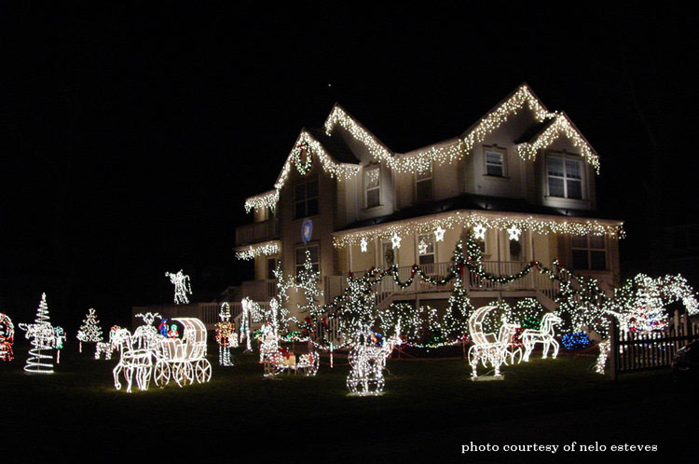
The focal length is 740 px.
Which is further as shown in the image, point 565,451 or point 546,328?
point 546,328

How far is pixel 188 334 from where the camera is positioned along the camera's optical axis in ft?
51.5

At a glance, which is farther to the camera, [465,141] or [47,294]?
[47,294]

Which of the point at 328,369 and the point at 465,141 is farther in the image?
the point at 465,141

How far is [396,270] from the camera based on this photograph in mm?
26234

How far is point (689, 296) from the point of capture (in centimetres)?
2470

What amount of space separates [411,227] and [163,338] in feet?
45.8

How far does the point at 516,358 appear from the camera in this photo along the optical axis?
21750 millimetres

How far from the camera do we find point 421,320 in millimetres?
24578

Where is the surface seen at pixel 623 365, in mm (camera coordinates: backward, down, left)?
(-16062, 2886, -5902)

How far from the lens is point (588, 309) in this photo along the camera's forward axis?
867 inches

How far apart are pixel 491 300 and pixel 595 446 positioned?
17819mm

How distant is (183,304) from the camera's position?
3600 centimetres

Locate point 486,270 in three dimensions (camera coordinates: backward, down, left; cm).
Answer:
(-2539, 132, -466)

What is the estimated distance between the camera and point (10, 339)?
85.4 feet

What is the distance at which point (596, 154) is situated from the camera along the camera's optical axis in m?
31.3

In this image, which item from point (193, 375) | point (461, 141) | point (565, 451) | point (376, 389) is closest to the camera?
point (565, 451)

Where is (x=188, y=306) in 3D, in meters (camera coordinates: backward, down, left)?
(-34.84, 3.47, 7.52)

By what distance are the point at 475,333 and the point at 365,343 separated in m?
3.17

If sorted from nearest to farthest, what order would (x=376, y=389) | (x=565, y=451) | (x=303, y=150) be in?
(x=565, y=451) < (x=376, y=389) < (x=303, y=150)

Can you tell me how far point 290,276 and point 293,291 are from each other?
4.63 feet

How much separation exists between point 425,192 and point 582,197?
6.81 meters

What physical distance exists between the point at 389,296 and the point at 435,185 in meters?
5.15
